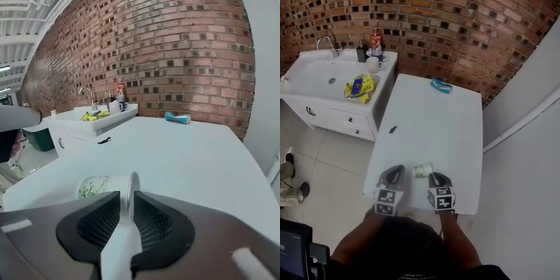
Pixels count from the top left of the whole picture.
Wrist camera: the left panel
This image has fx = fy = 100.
Question: which one is more distant point (112, 49) or point (83, 192)
(A) point (112, 49)
(B) point (83, 192)
Answer: A

Question: How far from the camera would you say the cup near (97, 185) is?
(A) 8.9 centimeters
(B) 12.7 centimeters
Answer: B

Question: Point (150, 75) closer than 120 centimeters to the lens?
(A) No
(B) Yes
Answer: B

Question: I want to know how far point (40, 96) is from the camera.
(A) 86.0 centimeters
(B) 187.4 centimeters
Answer: B

Question: How far does point (93, 111) lie from the point of view of this shot?
(A) 37.0 centimeters
(B) 22.4 centimeters
(C) 61.1 centimeters
(D) 100.8 centimeters
Answer: D

Question: Point (156, 156) — depth?
(A) 50.6 centimeters
(B) 28.2 centimeters
Answer: B

Question: how far is it the cup near (97, 185) to point (156, 156)
(A) 18.7 centimeters
(B) 8.7 centimeters
(C) 12.8 centimeters
Answer: A

